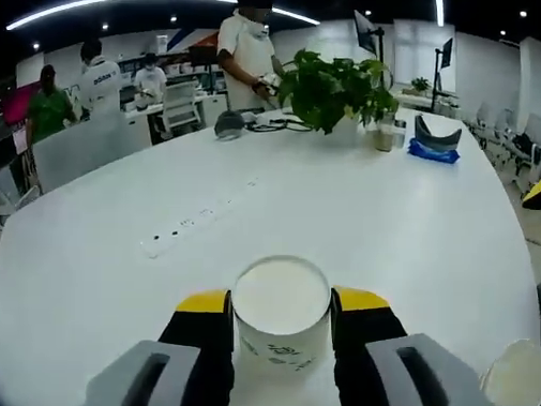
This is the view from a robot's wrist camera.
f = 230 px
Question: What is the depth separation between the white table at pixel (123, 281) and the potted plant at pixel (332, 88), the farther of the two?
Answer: About 0.259 m further away.

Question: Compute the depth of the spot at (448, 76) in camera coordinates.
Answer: 3.367 m from the camera.

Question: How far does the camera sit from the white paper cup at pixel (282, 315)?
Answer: Approximately 0.101 m.

